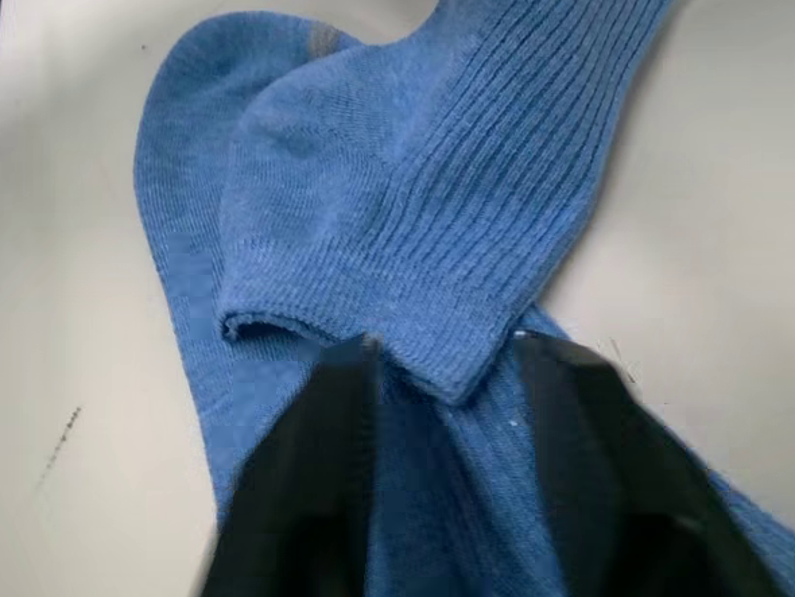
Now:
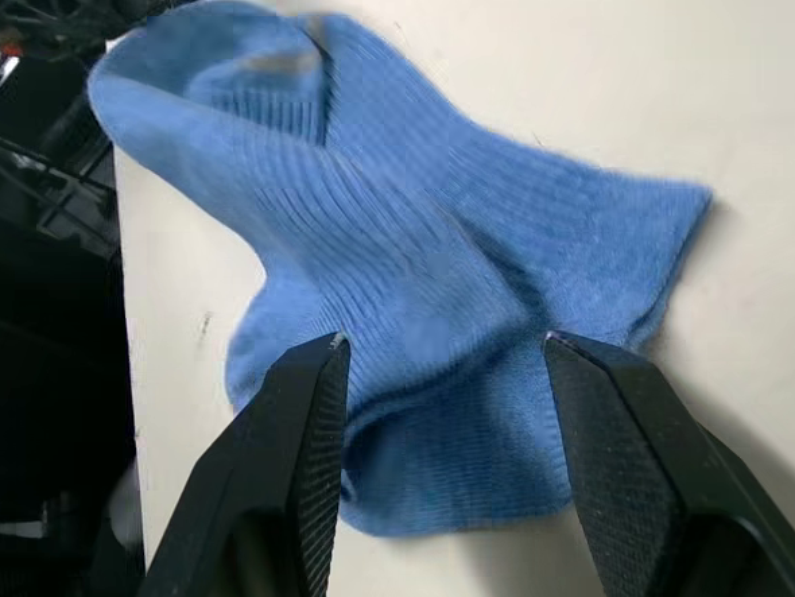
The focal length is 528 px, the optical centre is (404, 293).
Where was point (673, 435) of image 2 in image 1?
on the gripper
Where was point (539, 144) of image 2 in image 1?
[630, 370]
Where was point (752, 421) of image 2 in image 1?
out of view
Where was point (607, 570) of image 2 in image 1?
on the gripper
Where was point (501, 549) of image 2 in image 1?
out of view
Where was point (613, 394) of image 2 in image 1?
on the gripper
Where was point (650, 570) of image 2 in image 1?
on the gripper
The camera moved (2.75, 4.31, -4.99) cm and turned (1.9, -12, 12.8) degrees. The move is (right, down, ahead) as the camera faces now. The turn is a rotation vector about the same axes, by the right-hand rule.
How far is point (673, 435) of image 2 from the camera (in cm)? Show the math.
Match in image 1: it moves with the camera, so can't triangulate
Estimated depth ≈ 6.2 cm
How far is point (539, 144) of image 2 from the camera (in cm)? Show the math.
Match in image 1: (630, 370)
Lens distortion: small
Without the rotation = (630, 370) rotated by (-1.9, 12, -12.8) degrees = (792, 326)
Disparity in x = 792 − 539 = 253 px
Pixels from centre = 792 − 404 = 388 px
Depth = (focal length × move right − pixels from centre × move ahead) ÷ disparity = (528 × 2.75 − 388 × (-4.99)) ÷ 253 = (1452 − (-1936.12)) ÷ 253 = 3388.12 ÷ 253 = 13.4 cm
